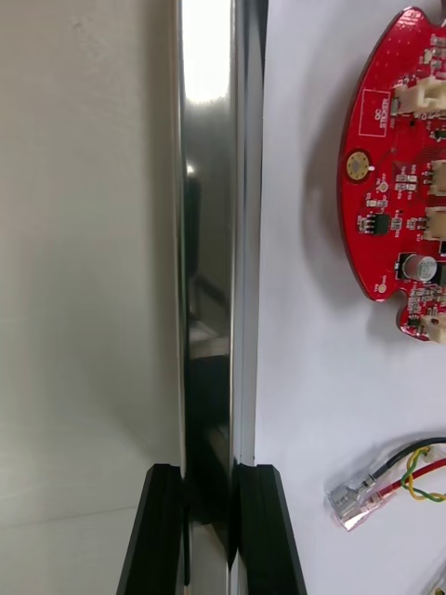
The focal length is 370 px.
* **point (262,125) camera depth:** 0.114 m
* **the circuit board at (400,186) camera depth:** 0.113 m
* **point (76,549) camera depth:** 0.130 m
* **point (58,337) camera depth:** 0.110 m
